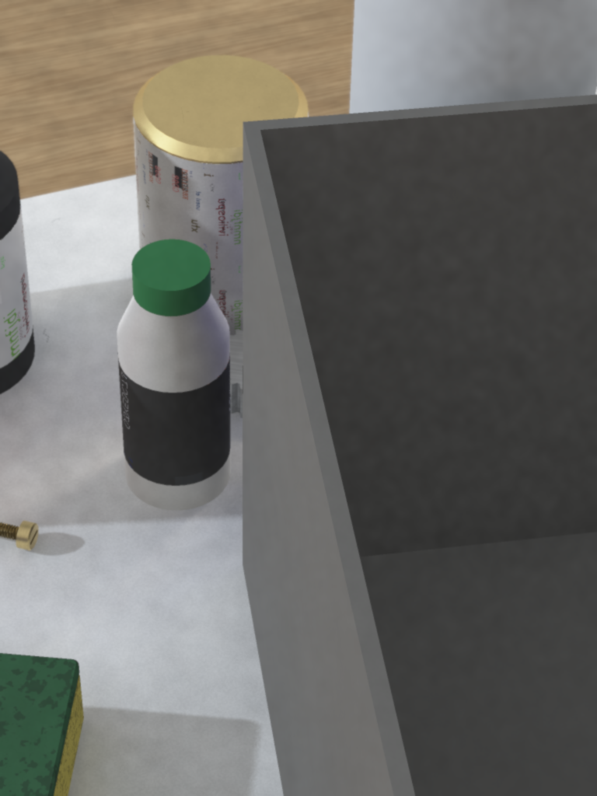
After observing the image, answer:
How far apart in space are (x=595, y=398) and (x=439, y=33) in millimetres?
169

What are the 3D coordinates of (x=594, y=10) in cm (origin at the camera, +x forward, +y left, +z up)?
(66.6, -9.9, 13.0)

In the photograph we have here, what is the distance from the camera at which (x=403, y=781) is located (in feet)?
1.519

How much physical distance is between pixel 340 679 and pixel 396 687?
221 mm

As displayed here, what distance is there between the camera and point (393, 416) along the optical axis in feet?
2.439

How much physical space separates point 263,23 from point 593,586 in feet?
4.753

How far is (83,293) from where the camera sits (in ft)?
2.991

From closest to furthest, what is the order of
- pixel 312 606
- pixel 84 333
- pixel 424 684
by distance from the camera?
pixel 312 606 < pixel 424 684 < pixel 84 333

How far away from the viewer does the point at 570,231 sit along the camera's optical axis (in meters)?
0.692

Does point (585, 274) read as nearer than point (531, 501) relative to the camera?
Yes

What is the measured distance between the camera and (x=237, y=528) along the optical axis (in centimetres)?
81.1

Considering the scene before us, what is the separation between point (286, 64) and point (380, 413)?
1.401m

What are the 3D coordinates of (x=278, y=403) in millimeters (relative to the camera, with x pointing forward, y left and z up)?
(617, 6, -2)

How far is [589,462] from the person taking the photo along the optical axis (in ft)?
2.556

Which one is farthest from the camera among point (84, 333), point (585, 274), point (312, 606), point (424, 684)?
point (84, 333)

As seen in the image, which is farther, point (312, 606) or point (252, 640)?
point (252, 640)

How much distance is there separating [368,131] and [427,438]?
5.94 inches

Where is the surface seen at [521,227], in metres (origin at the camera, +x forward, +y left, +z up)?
(0.687, -0.077, 0.059)

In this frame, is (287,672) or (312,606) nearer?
(312,606)

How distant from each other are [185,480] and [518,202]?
20.2 centimetres

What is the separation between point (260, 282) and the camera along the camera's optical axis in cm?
63.5

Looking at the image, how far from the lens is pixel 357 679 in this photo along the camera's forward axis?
501mm

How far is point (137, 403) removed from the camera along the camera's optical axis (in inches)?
30.71
